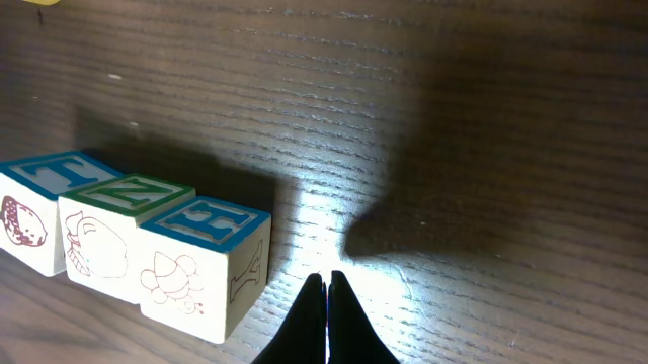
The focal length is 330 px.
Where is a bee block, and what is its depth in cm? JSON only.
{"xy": [206, 241], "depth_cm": 8.9}
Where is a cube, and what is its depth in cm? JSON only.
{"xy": [38, 177], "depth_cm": 10.7}
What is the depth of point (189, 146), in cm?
11.3
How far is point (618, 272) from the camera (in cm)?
8.4
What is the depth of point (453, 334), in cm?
10.2
